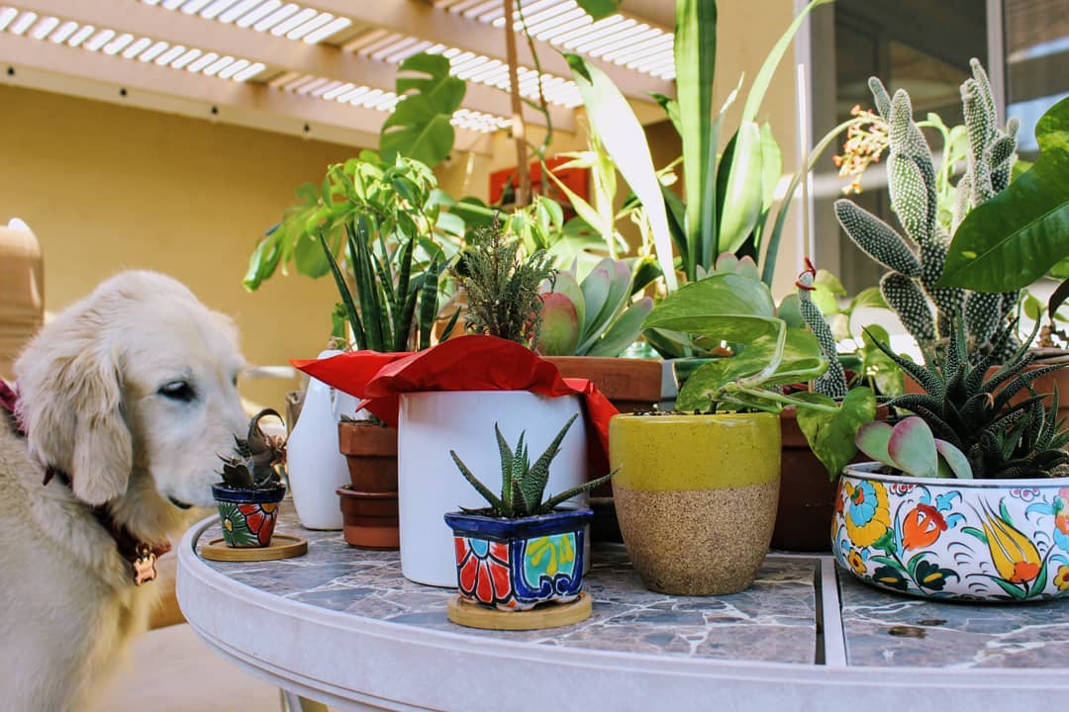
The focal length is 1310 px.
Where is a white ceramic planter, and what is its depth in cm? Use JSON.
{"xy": [479, 455], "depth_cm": 99.1}
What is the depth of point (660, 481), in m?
0.94
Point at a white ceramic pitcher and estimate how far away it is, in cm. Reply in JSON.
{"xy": [318, 455], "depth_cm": 128.6}
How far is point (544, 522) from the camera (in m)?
0.87
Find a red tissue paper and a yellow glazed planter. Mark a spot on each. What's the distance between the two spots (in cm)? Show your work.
Red tissue paper: pixel (456, 376), depth ~ 99.1 cm
Yellow glazed planter: pixel (695, 496), depth ~ 93.3 cm
Difference in the image plane ~ 19.2 cm
Depth difference = 99.1 - 93.3 = 5.8 cm
Straight-line distance = sqrt(difference in the image plane**2 + depth difference**2) = sqrt(19.2**2 + 5.8**2) = 20.1 cm
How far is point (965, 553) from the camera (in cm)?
91.0
